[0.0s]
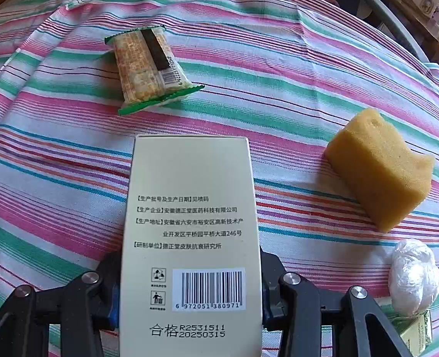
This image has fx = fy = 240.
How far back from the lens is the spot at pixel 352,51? about 23.9 centimetres
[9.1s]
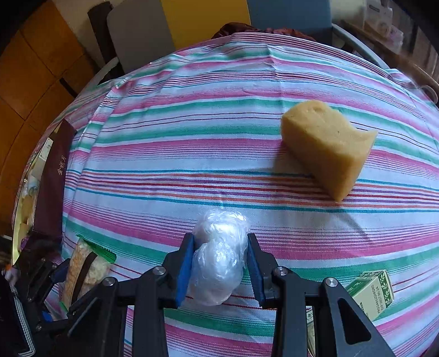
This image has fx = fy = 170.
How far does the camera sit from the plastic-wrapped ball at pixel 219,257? about 8.4 centimetres
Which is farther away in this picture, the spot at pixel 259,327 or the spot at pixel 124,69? the spot at pixel 124,69
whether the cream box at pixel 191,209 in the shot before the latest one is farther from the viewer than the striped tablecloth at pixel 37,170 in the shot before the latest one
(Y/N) N
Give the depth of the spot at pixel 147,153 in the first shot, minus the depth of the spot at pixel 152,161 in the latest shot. -7.4 centimetres
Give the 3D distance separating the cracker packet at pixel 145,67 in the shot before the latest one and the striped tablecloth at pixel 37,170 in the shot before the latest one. about 10.9 centimetres
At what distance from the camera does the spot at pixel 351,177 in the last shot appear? about 9.4 centimetres
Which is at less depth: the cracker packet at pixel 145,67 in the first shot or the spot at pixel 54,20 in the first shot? the cracker packet at pixel 145,67 in the first shot
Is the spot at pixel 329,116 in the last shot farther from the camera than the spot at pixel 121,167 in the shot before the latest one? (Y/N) N
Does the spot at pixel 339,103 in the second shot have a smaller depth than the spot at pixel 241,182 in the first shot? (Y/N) N
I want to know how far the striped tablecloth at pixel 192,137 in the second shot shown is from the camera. about 17.9 centimetres
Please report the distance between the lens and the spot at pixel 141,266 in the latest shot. about 12.5 centimetres
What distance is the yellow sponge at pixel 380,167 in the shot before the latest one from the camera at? about 12.0 centimetres
